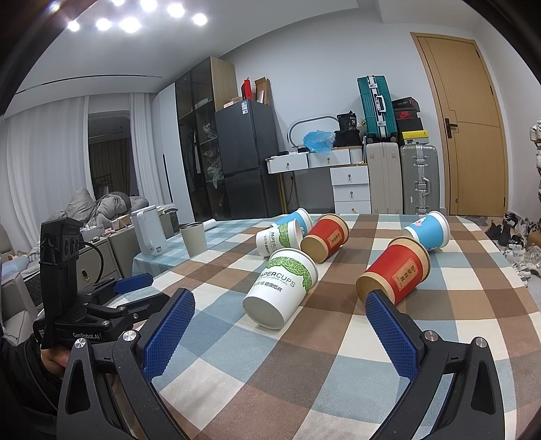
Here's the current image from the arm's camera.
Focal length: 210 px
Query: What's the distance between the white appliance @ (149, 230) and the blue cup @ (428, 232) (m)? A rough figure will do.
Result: 1.1 m
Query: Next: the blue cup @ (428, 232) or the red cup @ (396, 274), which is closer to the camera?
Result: The red cup
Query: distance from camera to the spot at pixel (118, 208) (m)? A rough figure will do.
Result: 1.5 m
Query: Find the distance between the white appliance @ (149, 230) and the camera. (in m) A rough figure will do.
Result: 0.9 m
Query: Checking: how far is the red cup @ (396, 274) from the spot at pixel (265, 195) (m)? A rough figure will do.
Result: 2.4 m
